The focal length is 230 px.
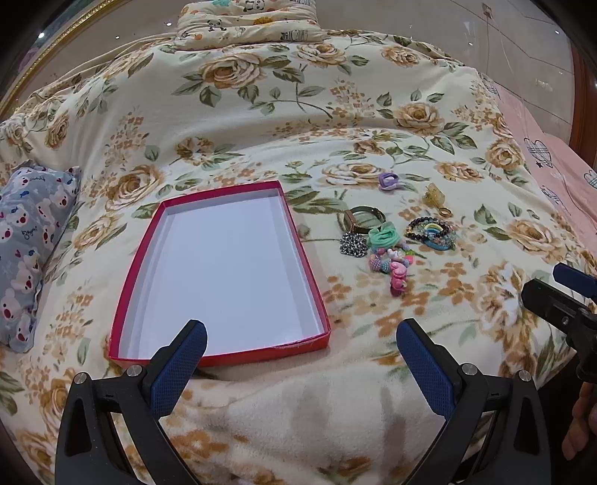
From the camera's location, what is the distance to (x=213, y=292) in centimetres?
24.2

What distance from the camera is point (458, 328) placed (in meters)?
0.169

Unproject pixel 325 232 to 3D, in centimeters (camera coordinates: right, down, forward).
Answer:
(3.2, -3.1, 31.4)

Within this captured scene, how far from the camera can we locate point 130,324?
197mm

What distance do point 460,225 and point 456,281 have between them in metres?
0.136

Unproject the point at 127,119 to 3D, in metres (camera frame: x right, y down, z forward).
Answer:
(-0.467, -0.363, 0.394)

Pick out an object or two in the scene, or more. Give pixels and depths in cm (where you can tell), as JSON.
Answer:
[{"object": "purple clip", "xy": [388, 181], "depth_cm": 37.1}, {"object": "bangle", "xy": [362, 218]}, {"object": "shallow red box", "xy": [223, 269], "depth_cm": 26.7}, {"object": "green hair tie", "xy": [382, 237]}, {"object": "sparkly brooch", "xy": [352, 244], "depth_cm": 29.0}, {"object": "pink sheet", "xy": [559, 175]}]

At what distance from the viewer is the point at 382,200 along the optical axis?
356 mm

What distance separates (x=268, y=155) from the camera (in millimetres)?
495

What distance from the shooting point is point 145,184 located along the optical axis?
466 millimetres

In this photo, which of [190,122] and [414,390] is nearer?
[414,390]

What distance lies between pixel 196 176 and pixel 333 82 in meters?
0.462

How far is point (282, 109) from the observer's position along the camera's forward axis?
0.522 metres

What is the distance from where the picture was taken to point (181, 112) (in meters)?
0.445

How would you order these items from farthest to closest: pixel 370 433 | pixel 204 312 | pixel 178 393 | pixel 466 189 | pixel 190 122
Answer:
pixel 190 122, pixel 466 189, pixel 204 312, pixel 370 433, pixel 178 393

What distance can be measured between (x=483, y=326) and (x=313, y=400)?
17.2cm

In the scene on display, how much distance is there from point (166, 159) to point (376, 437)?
2.156ft

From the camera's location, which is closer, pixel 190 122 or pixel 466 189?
pixel 466 189
